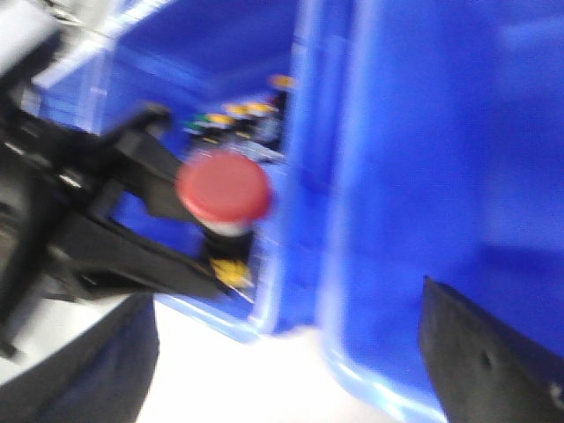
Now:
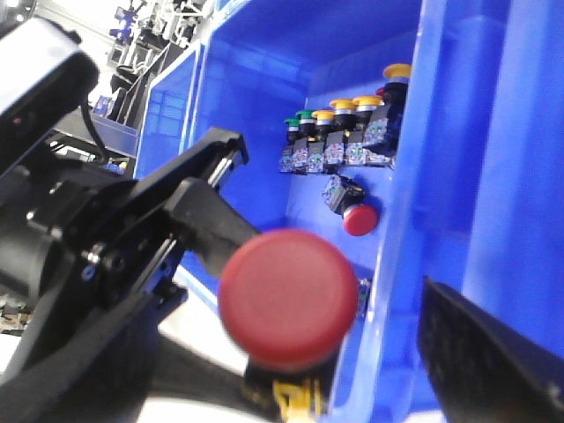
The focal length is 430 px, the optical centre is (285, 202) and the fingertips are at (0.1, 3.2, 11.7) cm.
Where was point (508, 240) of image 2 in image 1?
[361, 177]
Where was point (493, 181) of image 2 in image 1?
[352, 139]
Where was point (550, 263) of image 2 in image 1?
[384, 193]
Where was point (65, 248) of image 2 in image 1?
[45, 173]
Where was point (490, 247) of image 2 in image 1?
[351, 181]
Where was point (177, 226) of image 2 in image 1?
[126, 167]
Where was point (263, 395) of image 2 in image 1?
[202, 265]
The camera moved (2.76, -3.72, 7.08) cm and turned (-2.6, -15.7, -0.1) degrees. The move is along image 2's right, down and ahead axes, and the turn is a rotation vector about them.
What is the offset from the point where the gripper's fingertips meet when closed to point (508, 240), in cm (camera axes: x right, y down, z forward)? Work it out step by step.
Same point in image 1: (361, 177)
Lens distortion: small
With the camera's turn undone = (361, 177) rotated by (2.6, 15.7, 0.1) degrees = (493, 154)
Disparity in y = 154 - 240 = -86 px
Pixels from centre = 154 - 202 = -48 px
Depth = (focal length × move down - pixels from centre × move ahead) / disparity = (430 × (-3.72) - (-48) × 7.08) / (-86) = (-1599.6 - (-339.84)) / (-86) = -1259.76 / (-86) = 14.6 cm
Right of the camera = (x - centre x) × depth / focal length = (508 - 285) × 14.6 / 430 = 7.6 cm
Down from the camera = (y - centre y) × depth / focal length = (240 - 202) × 14.6 / 430 = 1.3 cm
From the fingertips = (right, down, depth) - fingertips = (7.6, 1.3, 14.6) - (0.1, 3.2, 11.7) = (7.5, -1.9, 2.9) cm
Would closing now pinch that exact spot? no
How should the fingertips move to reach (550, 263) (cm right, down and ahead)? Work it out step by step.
Same point in image 1: (384, 193)
Lens distortion: small
With the camera's turn undone = (384, 193) rotated by (2.6, 15.7, 0.1) degrees = (521, 172)
Disparity in y = 172 - 263 = -91 px
Pixels from centre = 172 - 202 = -30 px
Depth = (focal length × move down - pixels from centre × move ahead) / disparity = (430 × (-3.72) - (-30) × 7.08) / (-91) = (-1599.6 - (-212.4)) / (-91) = -1387.2 / (-91) = 15.2 cm
Right of the camera = (x - centre x) × depth / focal length = (550 - 285) × 15.2 / 430 = 9.4 cm
Down from the camera = (y - centre y) × depth / focal length = (263 - 202) × 15.2 / 430 = 2.2 cm
From the fingertips = (right, down, depth) - fingertips = (9.4, 2.2, 15.2) - (0.1, 3.2, 11.7) = (9.3, -1.0, 3.5) cm
Would closing now pinch that exact spot? no
